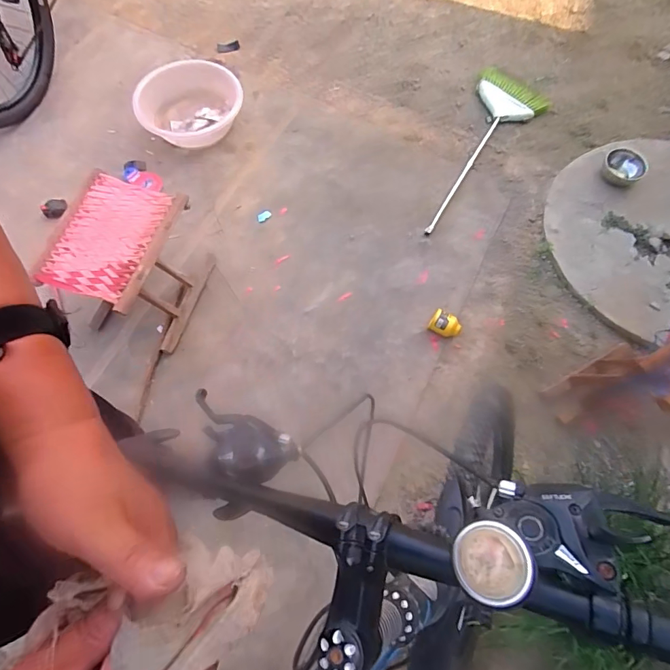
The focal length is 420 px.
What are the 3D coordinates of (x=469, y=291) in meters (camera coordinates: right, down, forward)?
(0.398, -0.129, 1.242)

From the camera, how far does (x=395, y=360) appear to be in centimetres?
117.5

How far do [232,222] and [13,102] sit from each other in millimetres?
784

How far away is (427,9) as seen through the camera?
5.293 ft

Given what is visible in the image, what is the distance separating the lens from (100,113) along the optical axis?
1390 millimetres

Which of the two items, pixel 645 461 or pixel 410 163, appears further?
pixel 410 163

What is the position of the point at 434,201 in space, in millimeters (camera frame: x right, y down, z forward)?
(315, -422, 1332)

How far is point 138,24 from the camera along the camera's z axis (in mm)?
1596

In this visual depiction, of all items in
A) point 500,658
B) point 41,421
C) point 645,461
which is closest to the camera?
point 41,421

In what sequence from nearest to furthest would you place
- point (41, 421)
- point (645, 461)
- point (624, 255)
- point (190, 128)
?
point (41, 421) → point (645, 461) → point (624, 255) → point (190, 128)

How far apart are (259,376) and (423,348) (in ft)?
1.505

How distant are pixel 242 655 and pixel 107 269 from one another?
0.883m

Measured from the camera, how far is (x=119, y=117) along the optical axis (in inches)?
54.51

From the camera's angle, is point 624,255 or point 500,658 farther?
point 624,255

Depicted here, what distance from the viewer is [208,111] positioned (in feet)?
4.588

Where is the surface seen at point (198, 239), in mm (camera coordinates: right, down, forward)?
(-420, -293, 1290)

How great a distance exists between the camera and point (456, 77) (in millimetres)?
1518

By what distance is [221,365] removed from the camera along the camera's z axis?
44.81 inches

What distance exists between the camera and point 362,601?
30.0 centimetres

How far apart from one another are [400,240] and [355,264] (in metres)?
0.164

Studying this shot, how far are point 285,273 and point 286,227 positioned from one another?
15.9cm

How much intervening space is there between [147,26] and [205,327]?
4.238ft

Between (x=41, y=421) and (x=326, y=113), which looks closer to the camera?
(x=41, y=421)
